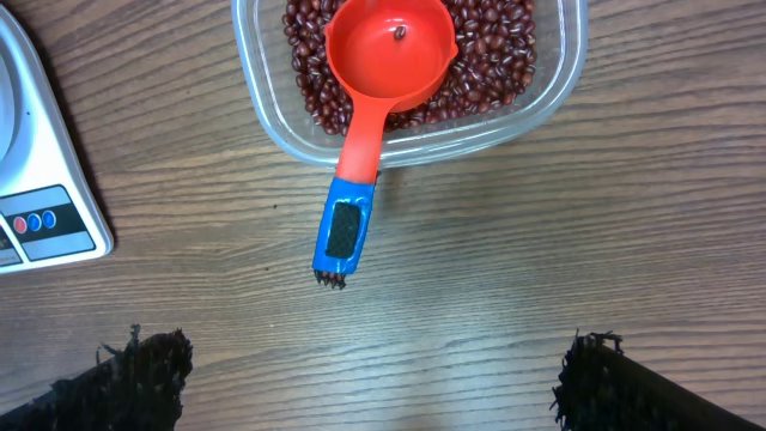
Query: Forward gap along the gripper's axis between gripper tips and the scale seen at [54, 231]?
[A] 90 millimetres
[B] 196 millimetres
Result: B
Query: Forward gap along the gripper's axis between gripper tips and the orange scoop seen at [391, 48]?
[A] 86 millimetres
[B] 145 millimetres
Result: B
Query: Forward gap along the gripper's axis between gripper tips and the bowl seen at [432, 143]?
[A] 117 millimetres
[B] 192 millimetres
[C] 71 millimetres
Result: A
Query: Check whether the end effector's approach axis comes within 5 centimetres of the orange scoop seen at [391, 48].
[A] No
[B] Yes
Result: A
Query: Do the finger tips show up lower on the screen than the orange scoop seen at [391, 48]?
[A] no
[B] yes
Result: B
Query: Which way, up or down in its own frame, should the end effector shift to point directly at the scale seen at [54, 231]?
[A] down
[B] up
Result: A
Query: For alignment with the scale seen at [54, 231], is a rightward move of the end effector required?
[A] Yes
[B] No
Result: B
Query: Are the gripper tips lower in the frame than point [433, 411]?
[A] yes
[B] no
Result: B
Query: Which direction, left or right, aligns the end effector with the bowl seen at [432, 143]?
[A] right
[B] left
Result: A
